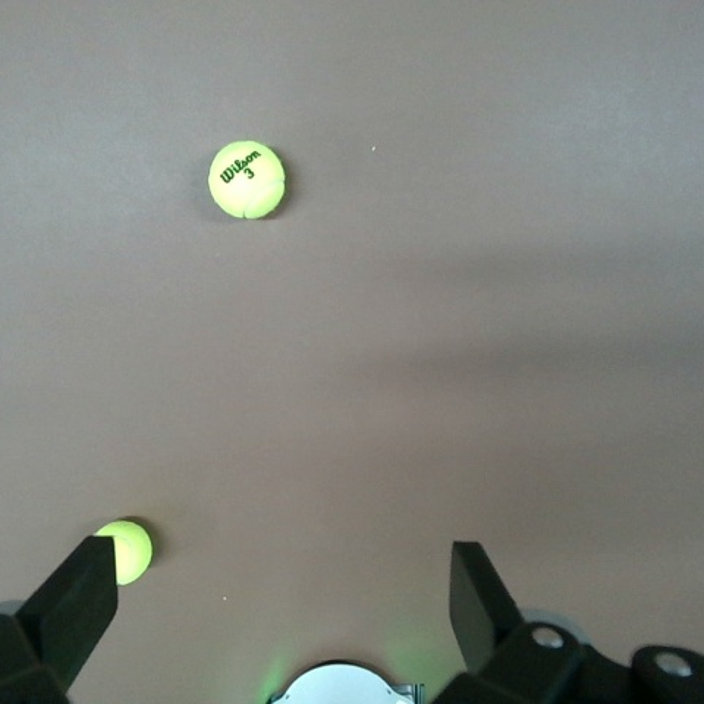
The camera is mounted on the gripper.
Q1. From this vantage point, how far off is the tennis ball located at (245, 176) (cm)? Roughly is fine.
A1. 49 cm

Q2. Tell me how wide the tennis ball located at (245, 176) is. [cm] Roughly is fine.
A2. 7 cm

